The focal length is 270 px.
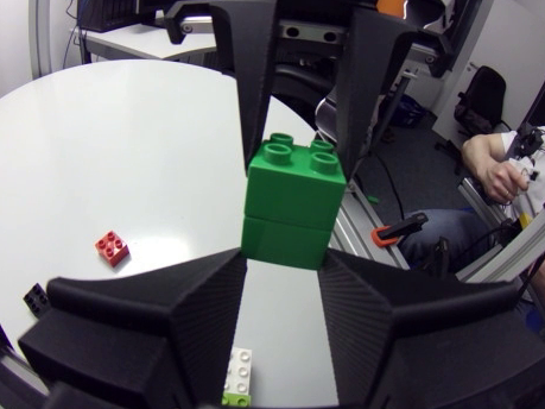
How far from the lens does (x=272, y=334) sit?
0.929ft

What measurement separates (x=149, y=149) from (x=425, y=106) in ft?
12.028

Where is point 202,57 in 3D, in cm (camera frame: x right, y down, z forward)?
(-30.2, -61.2, 99.2)

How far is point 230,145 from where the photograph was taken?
0.493 meters

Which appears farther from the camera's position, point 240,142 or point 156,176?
point 240,142

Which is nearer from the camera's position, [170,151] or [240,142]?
[170,151]

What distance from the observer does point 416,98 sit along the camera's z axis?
9.524 feet

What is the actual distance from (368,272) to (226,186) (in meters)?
0.371

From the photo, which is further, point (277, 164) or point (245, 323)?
point (245, 323)

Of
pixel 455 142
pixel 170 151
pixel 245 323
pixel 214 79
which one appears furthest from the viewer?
pixel 455 142

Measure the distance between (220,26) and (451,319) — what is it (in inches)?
5.38

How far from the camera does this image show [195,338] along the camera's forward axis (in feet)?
0.177

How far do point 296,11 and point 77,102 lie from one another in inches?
23.77

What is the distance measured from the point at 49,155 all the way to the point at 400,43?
0.533 metres

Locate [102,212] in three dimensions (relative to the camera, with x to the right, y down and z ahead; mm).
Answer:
(-239, 16, 327)

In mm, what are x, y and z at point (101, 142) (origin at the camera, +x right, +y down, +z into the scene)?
(-315, -107, 414)

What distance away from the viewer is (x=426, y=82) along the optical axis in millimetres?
2731

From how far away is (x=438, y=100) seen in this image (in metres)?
2.923

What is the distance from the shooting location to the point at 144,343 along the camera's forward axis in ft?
0.127

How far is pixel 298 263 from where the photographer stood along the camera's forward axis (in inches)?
3.99

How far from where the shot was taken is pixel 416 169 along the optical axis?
1.991 meters

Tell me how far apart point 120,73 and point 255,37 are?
0.724m

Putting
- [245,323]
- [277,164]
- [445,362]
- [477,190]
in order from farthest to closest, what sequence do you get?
[477,190] → [245,323] → [277,164] → [445,362]
